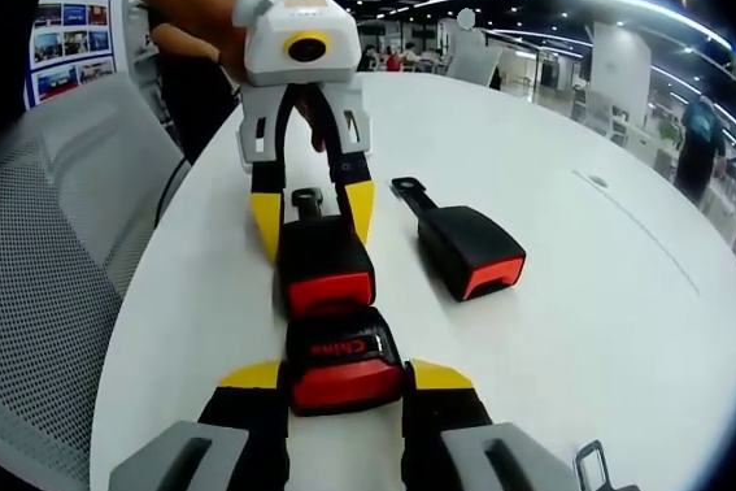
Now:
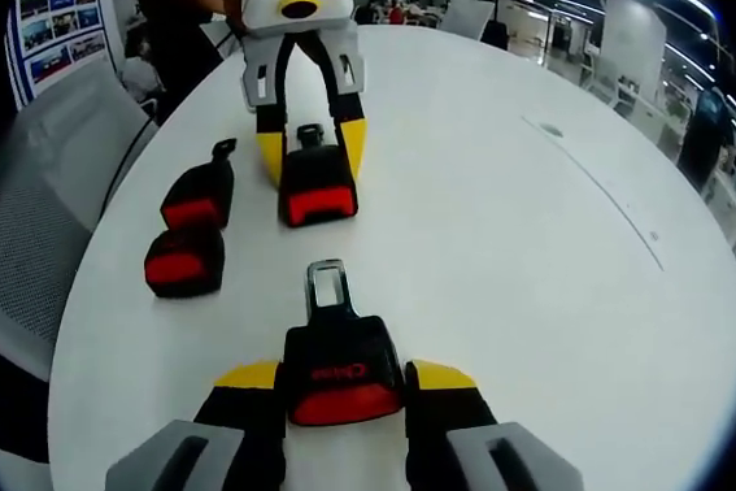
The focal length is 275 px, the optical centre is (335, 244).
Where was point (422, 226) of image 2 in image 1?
[554, 292]
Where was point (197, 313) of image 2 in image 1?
[368, 427]
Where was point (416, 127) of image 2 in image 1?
[499, 187]
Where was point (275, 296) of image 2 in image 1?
hidden
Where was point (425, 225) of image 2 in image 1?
[555, 290]
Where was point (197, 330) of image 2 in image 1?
[377, 449]
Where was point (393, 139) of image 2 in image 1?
[488, 200]
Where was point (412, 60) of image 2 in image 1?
[448, 111]
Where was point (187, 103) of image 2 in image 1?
[219, 141]
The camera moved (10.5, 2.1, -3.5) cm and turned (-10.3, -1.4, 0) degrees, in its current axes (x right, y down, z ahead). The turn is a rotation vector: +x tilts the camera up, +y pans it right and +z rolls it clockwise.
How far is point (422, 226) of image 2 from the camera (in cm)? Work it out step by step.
Match in image 1: (554, 292)
Lens distortion: too large to triangulate
Depth by eye ≈ 18.8 cm
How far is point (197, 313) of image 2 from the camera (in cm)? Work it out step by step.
Match in image 1: (368, 427)
Lens distortion: too large to triangulate
Depth by eye ≈ 15.5 cm
